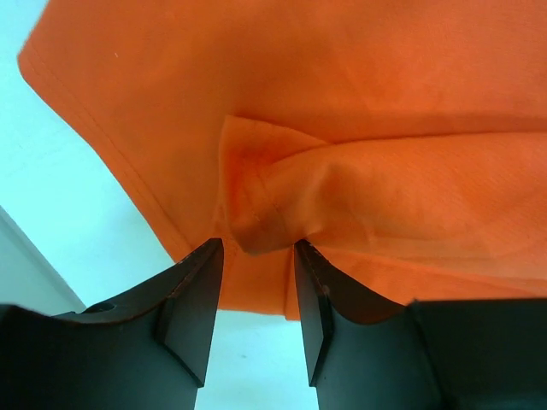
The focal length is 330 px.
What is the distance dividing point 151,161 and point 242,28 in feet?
0.256

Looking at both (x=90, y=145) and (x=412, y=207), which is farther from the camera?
(x=90, y=145)

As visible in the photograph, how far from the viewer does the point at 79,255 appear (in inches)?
8.55

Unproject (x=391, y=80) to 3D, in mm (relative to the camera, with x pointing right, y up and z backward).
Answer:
(46, 48, -123)

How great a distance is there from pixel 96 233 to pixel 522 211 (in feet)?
0.714

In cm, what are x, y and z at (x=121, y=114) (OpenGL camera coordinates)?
(-6.9, 4.5, -15.7)

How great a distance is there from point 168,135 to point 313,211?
7.7 cm

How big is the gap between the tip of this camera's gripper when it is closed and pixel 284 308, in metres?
0.054

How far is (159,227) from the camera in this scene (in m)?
0.187

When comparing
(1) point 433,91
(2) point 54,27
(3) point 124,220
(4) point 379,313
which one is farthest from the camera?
(3) point 124,220

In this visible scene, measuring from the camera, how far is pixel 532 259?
0.135 metres

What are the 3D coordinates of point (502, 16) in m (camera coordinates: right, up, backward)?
(0.076, 0.062, -0.106)

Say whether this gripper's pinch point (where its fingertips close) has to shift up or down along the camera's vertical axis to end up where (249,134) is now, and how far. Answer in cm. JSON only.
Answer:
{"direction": "up", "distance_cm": 4.8}

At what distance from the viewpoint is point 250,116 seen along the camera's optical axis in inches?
5.68

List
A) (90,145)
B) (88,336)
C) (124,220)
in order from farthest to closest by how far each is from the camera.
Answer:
(124,220), (90,145), (88,336)

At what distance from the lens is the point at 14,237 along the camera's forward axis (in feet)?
0.826

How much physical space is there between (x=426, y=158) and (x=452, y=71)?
0.103 ft

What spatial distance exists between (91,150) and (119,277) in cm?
8.8

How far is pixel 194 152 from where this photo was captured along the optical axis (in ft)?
0.518

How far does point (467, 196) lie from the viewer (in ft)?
0.418

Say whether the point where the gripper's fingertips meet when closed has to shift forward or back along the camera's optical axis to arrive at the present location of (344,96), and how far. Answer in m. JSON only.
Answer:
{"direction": "back", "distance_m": 0.020}

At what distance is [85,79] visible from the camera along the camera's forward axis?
15.1cm

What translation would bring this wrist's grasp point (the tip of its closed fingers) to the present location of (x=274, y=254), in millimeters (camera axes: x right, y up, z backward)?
(9, -6, -21)

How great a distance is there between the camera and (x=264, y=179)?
143 mm

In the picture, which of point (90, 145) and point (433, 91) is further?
point (90, 145)

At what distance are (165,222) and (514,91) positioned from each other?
16.6cm

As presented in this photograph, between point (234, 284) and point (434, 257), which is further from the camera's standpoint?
point (234, 284)
